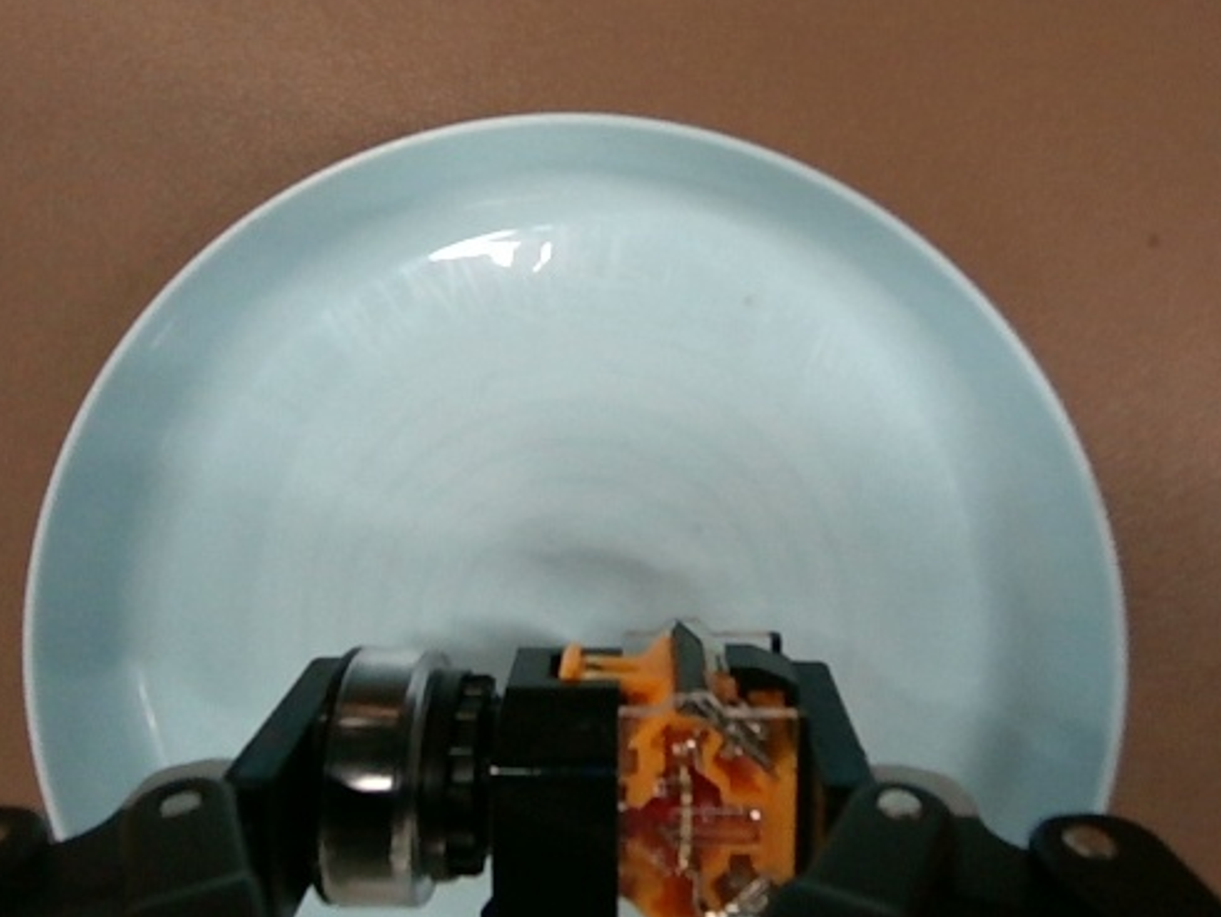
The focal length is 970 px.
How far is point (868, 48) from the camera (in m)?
0.176
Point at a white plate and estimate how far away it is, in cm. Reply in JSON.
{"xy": [556, 377], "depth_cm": 17.6}
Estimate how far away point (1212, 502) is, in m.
0.179
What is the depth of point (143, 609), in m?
0.174
